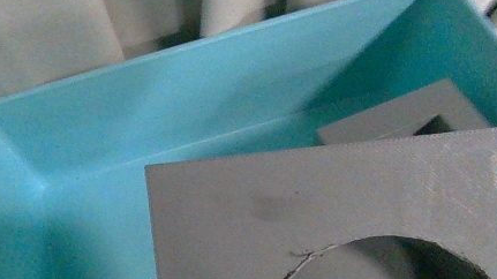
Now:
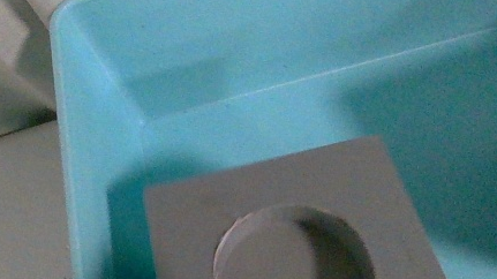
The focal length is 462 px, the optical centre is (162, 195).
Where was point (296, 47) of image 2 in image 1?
[153, 131]
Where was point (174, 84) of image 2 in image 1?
[66, 159]
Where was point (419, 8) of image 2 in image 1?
[234, 104]
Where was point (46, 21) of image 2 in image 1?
out of view
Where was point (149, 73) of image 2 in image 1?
[45, 152]
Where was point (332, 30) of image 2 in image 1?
[176, 120]
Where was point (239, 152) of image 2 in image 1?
[117, 208]
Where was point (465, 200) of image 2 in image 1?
hidden
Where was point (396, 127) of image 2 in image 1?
hidden
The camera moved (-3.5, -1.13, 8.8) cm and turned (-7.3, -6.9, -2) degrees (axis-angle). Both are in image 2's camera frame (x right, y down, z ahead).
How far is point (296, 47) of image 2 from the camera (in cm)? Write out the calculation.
In image 1: (153, 131)
Lens distortion: small
Without the rotation = (153, 131) rotated by (7.3, 6.9, 2) degrees = (213, 70)
Parallax in x = 213 - 296 = -83 px
Pixels from centre = 213 - 162 = 51 px
Depth = (focal length * move right - pixels from centre * move ahead) / parallax = (462 * (-3.5) - 51 * 8.8) / (-83) = (-1617 - 448.8) / (-83) = -2065.8 / (-83) = 24.9 cm
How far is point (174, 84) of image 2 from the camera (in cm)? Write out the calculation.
In image 1: (66, 159)
Lens distortion: small
Without the rotation = (66, 159) rotated by (7.3, 6.9, 2) degrees = (124, 98)
Parallax in x = 124 - 174 = -50 px
Pixels from centre = 124 - 162 = -38 px
Depth = (focal length * move right - pixels from centre * move ahead) / parallax = (462 * (-3.5) - (-38) * 8.8) / (-50) = (-1617 - (-334.4)) / (-50) = -1282.6 / (-50) = 25.7 cm
